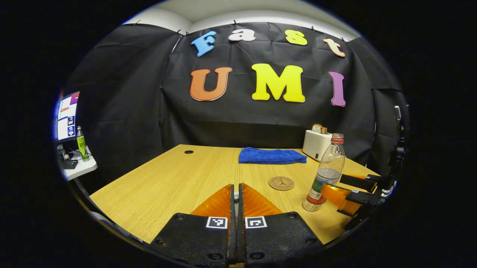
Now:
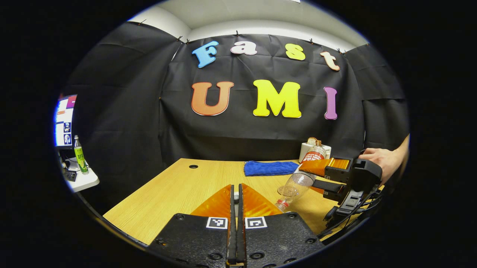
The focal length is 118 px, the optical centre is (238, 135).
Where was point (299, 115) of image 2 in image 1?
[302, 99]
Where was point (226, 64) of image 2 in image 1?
[224, 51]
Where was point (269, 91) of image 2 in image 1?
[269, 74]
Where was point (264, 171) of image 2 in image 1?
[259, 158]
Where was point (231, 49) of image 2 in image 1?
[229, 37]
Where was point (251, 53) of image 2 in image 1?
[249, 39]
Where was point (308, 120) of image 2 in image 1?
[313, 106]
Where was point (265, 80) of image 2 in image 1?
[265, 64]
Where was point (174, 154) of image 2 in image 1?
[175, 140]
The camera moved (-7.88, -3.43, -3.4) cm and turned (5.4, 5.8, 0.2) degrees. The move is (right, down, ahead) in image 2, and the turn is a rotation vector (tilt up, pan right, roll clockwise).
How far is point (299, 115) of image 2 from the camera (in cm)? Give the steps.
Same point in image 1: (302, 99)
Lens distortion: too large to triangulate
Depth by eye ≈ 68.4 cm
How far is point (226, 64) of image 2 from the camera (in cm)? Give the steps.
Same point in image 1: (224, 51)
Lens distortion: too large to triangulate
Depth by eye ≈ 72.8 cm
